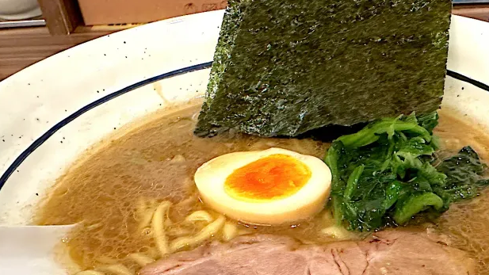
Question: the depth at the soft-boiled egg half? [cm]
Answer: 27.3 centimetres

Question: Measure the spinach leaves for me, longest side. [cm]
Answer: 6.1 centimetres

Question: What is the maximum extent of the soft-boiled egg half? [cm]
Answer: 5.3 centimetres

